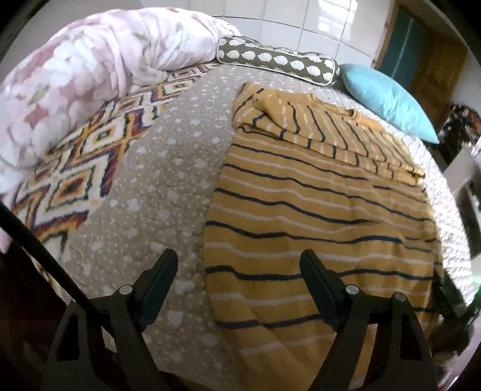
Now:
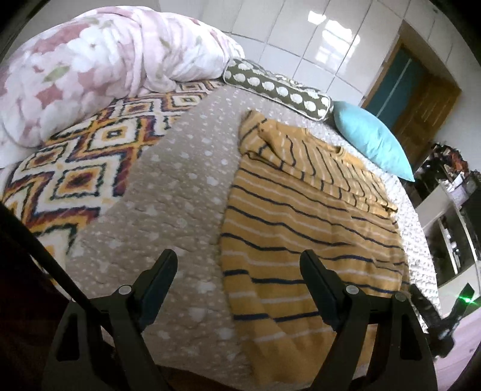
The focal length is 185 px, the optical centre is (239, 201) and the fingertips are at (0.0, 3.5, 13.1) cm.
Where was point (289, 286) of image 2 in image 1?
[288, 282]
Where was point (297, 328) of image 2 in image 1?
[297, 335]
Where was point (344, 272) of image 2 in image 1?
[367, 259]
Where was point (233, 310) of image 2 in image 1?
[215, 316]
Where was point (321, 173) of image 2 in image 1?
[332, 138]
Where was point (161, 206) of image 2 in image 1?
[144, 199]
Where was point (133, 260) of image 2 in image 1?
[112, 260]
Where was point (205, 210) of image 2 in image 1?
[191, 197]
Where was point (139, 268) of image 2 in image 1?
[117, 268]
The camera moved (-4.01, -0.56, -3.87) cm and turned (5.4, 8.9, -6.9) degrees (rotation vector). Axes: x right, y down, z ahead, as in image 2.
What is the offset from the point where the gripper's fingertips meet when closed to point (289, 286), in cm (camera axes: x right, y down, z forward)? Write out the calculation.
Same point in image 1: (288, 282)
Lens distortion: significant, but it mostly cancels in the depth
Corrected for the turn = (288, 282) rotated by (-5.4, -8.9, 6.9) degrees = (249, 305)
Parallax in x = 249 - 289 = -40 px
Pixels from centre = 249 - 239 = 10 px
Depth = (focal length * move right - pixels from centre * move ahead) / parallax = (185 * (-4.01) - 10 * (-3.87)) / (-40) = (-741.85 - (-38.7)) / (-40) = -703.15 / (-40) = 17.6 cm
Right of the camera: about 5.2 cm
Down from the camera: about 9.0 cm
Offset = (right, down, depth) - fingertips = (5.2, 9.0, 17.6) - (0.0, 3.5, 13.1) = (5.2, 5.5, 4.5) cm
Between the fingers? no
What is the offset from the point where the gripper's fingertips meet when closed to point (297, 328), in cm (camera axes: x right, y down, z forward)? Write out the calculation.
Same point in image 1: (297, 335)
Lens distortion: too large to triangulate
Depth: about 14.7 cm
Right of the camera: about 5.8 cm
Down from the camera: about 12.7 cm
Offset = (right, down, depth) - fingertips = (5.8, 12.7, 14.7) - (0.0, 3.5, 13.1) = (5.8, 9.2, 1.6) cm
Between the fingers? no
